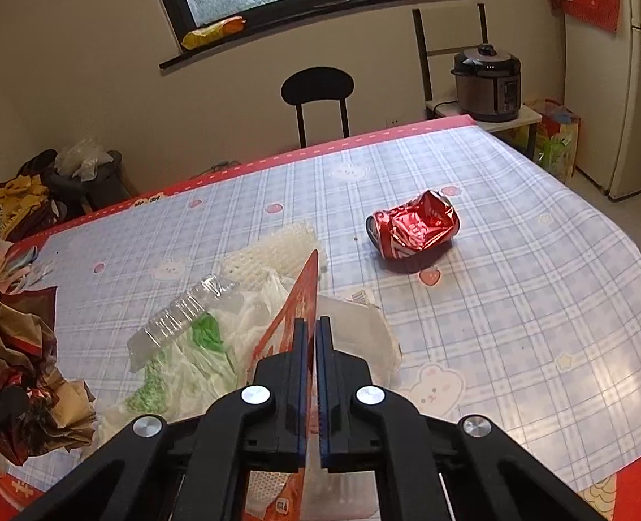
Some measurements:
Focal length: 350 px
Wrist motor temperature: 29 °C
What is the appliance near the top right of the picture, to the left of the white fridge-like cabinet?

It is an electric cooker with a black lid.

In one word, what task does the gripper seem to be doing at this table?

Cleaning

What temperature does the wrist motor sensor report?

29 °C

Is the distance from the camera to the black chair @ (317, 85) smaller than the distance from the camera to the point at (105, 240)? Write 1 for yes and 0 for no.

0

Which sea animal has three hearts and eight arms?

The octopus has three hearts and eight arms.

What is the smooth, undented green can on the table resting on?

The can is red and crushed; it rests on a checked tablecloth.

